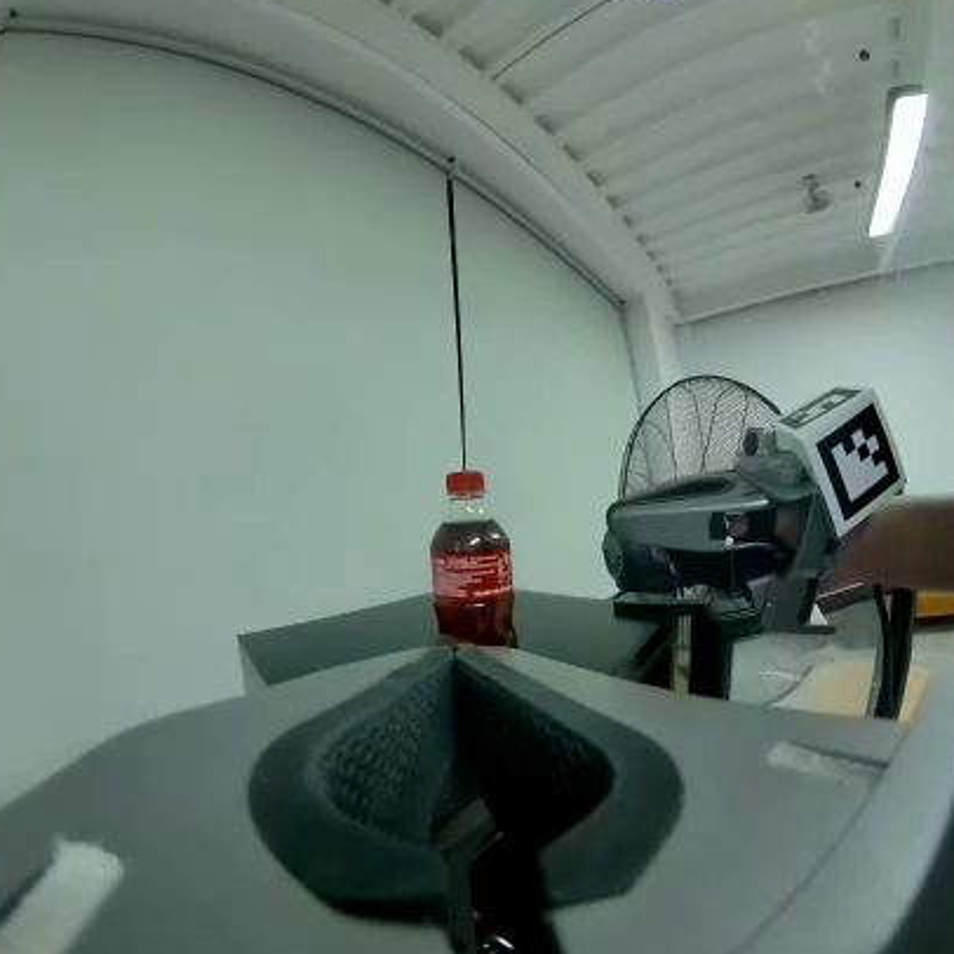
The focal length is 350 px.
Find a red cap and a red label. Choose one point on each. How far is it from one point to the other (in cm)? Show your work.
Red cap: pixel (464, 487), depth ≈ 26.1 cm
Red label: pixel (473, 569), depth ≈ 23.7 cm
Difference in the image plane ≈ 5.6 cm
Depth difference = 26.1 − 23.7 = 2.4 cm
Distance = √(difference in the image plane² + depth difference²) = √(5.6² + 2.4²) = 6.1 cm
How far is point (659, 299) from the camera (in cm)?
249.7
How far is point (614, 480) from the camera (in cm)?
191.8
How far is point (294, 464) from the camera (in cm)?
75.9
